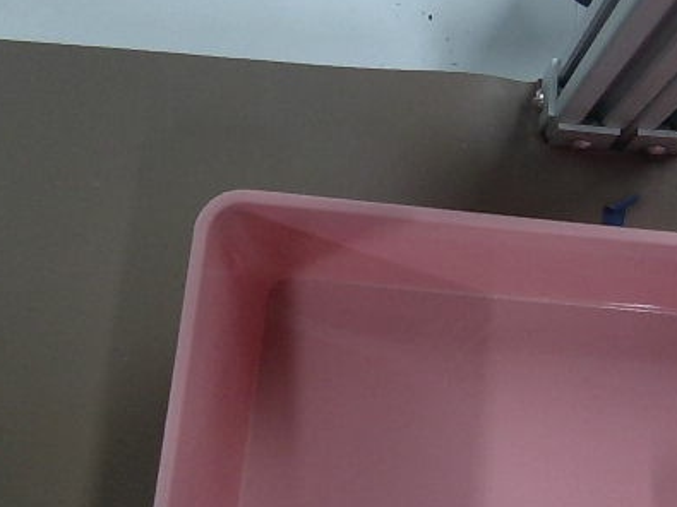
Could you estimate how far the point at (552, 95) is from the camera? Report lengths in millimetres. Tell me briefly. I'd say 333 mm.
How far away from the viewer does the point at (395, 495) sit? Report lengths in millimetres. Tell me briefly. Estimated at 326 mm.
Work out whether the point at (362, 257) or the point at (492, 124) is the more distant one. Tell me briefly. The point at (492, 124), it's more distant.
Depth estimate for the point at (602, 2), please. Report lengths in millimetres. Tell me briefly. I'd estimate 272 mm.
How far do you reckon the point at (312, 252) is from the point at (148, 274)? Report lengths in millimetres. Tell me briefly. My estimate is 87 mm.
Length of the straight line joining the point at (492, 124) and the point at (395, 495)? Report lengths in millimetres. Tell me briefly. The distance is about 166 mm.
Any idea how far the point at (552, 95) is from the point at (602, 2)? Report lengths in millimetres. Tell me briefly. I get 65 mm.
